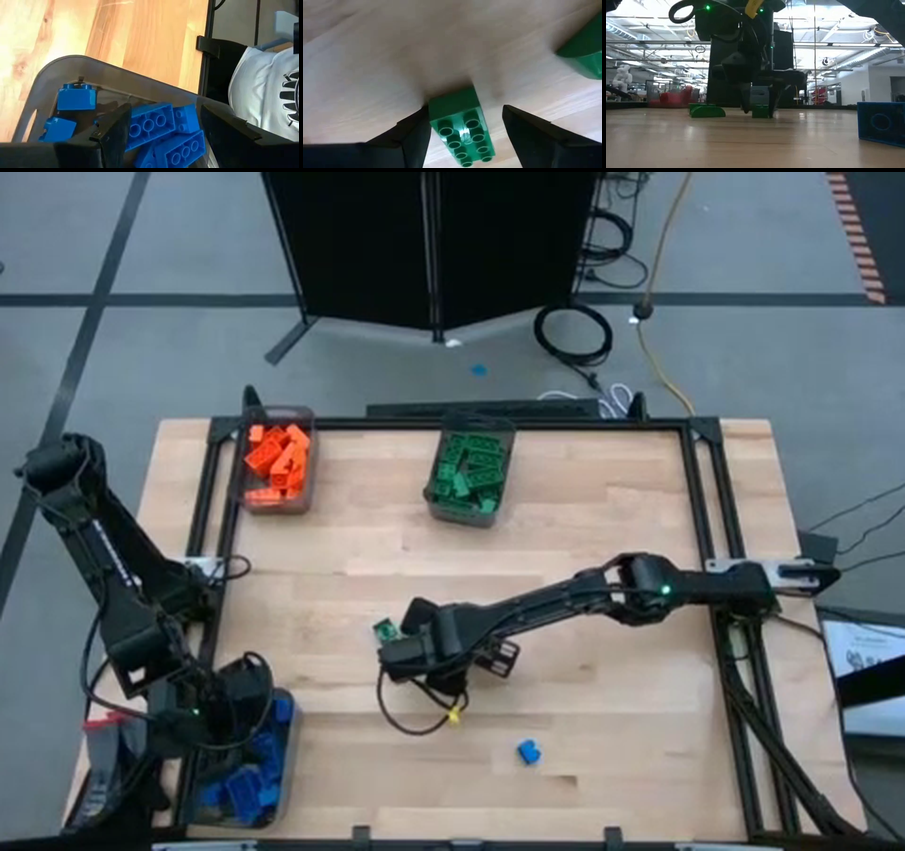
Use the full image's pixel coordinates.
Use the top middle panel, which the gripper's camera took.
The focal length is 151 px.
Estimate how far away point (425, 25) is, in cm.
7.1
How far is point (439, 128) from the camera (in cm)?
8.8
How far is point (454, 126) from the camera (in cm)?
9.3
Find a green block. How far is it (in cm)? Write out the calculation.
Pixel: (461, 123)
Edges: (440, 136), (485, 122)
Size in the image = sqrt((485 - 440)^2 + (136 - 122)^2) = 47 px
Actual size: about 2.9 cm
Distance from the camera = focal length * actual size / size in the image = 151 * 2.9 / 47 = 9.3 cm
